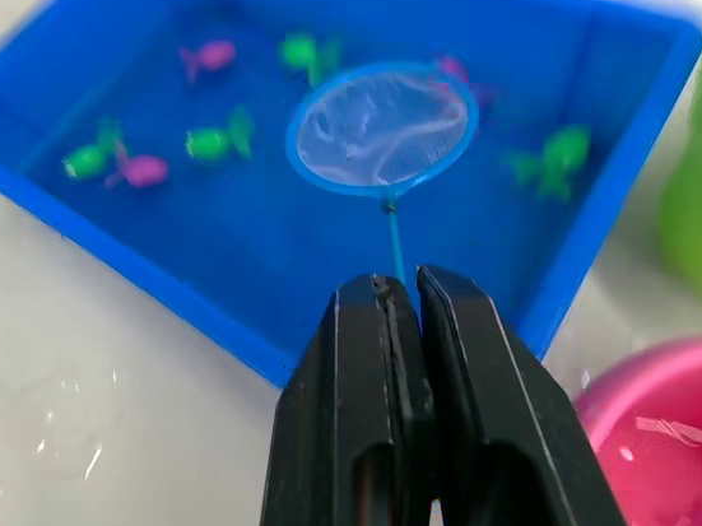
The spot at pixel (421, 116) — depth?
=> approximately 7.8 inches
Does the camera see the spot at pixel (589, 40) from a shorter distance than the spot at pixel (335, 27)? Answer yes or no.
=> yes
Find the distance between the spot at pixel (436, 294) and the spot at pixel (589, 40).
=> approximately 7.2 inches
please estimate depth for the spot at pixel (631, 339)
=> approximately 8.1 inches
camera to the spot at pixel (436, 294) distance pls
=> approximately 3.0 inches
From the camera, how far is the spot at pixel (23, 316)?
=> approximately 10.4 inches
